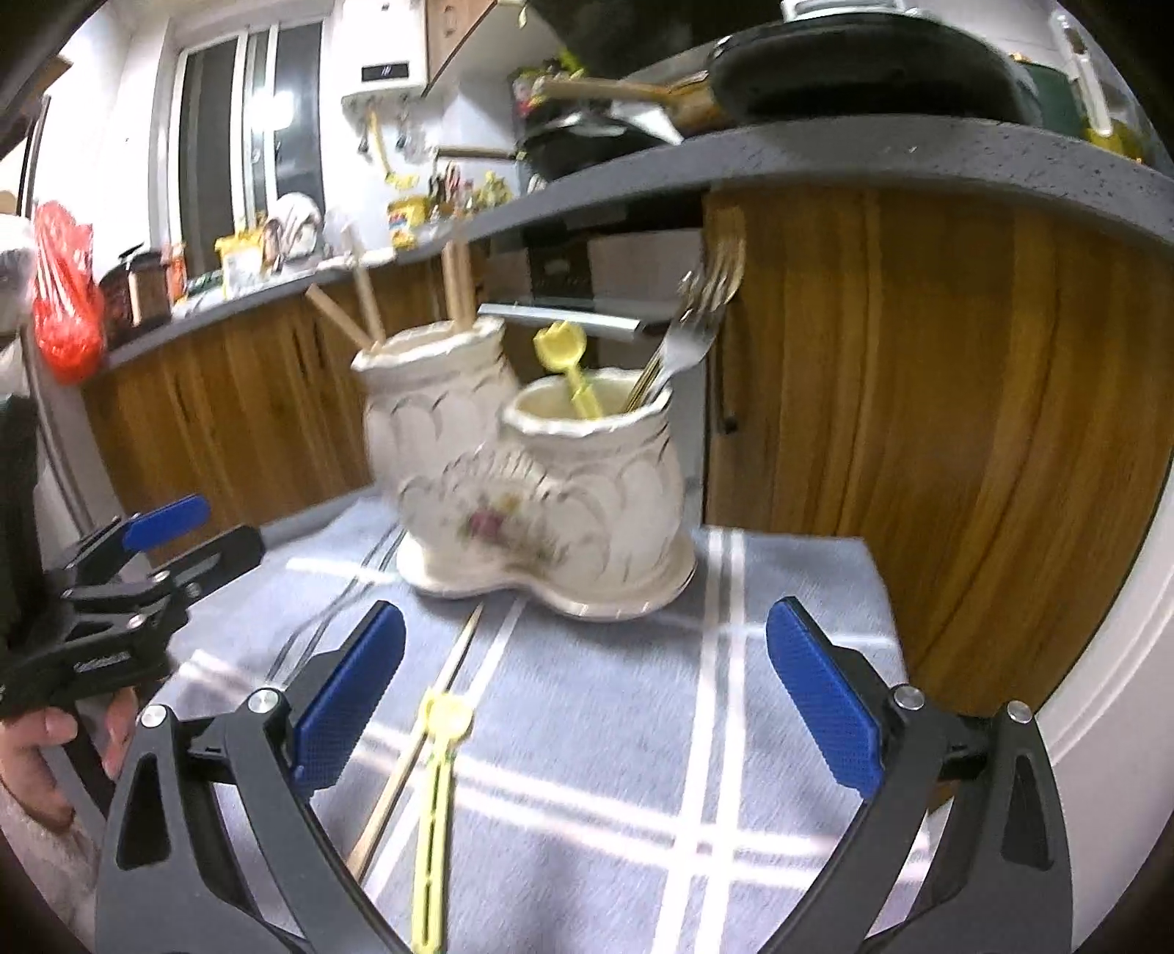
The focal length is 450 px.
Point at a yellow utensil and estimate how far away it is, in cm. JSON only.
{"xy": [560, 346], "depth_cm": 23.6}
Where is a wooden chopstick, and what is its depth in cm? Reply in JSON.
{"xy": [413, 743], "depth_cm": 17.5}
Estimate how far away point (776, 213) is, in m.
0.30
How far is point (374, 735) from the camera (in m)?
0.18
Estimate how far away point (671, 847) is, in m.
0.13
